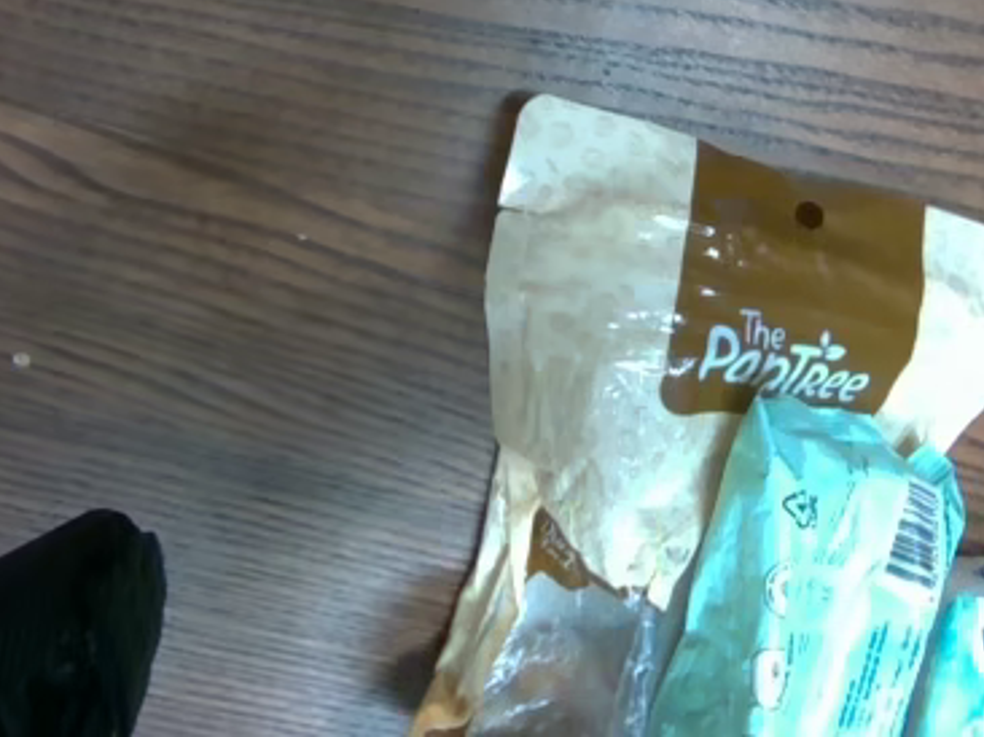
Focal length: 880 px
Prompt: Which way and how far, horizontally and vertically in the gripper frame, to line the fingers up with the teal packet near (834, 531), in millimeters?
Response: right 61 millimeters / down 73 millimeters

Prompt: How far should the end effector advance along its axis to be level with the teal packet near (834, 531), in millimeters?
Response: 82 millimeters

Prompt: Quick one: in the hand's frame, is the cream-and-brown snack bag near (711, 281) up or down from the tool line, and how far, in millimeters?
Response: down 21 millimeters

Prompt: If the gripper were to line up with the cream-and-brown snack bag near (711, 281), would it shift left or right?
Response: right

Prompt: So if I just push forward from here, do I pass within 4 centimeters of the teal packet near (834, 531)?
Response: no

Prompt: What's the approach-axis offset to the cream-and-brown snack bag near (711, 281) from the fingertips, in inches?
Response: 4.2 inches

